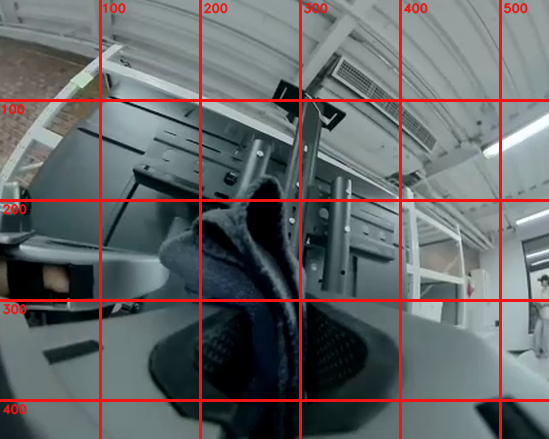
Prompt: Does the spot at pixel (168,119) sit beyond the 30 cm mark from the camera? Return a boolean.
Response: True

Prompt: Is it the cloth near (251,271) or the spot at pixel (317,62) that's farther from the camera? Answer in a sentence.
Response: The more distant is the spot at pixel (317,62).

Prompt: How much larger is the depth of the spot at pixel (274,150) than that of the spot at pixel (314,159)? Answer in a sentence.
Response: It's 10.3 cm deeper.

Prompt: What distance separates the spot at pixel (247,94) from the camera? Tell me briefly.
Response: Depth: 173.2 cm.

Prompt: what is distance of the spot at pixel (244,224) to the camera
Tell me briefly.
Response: 7.8 cm.

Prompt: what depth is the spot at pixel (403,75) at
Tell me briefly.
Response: 116.4 cm from the camera.

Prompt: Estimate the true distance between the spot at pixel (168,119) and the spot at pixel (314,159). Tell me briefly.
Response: 42.5 cm

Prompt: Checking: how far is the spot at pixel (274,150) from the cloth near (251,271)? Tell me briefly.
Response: Around 55.9 cm, point to point.

